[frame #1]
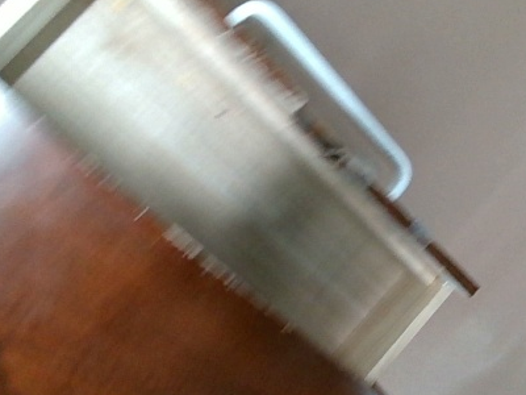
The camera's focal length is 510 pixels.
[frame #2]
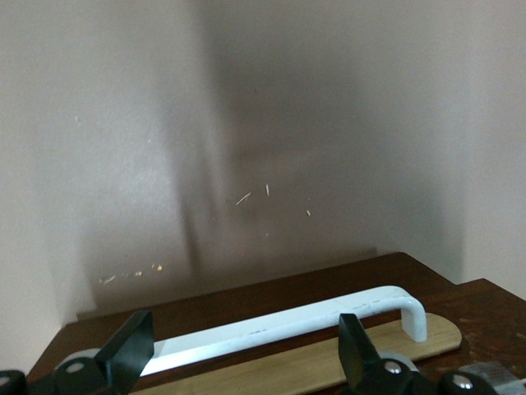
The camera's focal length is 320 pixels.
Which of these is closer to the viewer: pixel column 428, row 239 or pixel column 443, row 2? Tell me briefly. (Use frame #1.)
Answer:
Closer: pixel column 428, row 239
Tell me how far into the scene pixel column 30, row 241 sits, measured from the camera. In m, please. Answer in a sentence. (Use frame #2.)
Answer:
The camera is 0.267 metres from pixel column 30, row 241.
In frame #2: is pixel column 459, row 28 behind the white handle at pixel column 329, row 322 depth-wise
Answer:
Yes.
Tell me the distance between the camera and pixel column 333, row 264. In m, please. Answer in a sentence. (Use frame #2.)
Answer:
It's about 0.328 metres away.
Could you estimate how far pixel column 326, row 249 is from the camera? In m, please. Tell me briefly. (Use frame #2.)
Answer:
About 0.323 metres.
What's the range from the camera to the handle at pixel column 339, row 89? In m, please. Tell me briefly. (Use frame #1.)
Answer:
Roughly 0.360 metres.
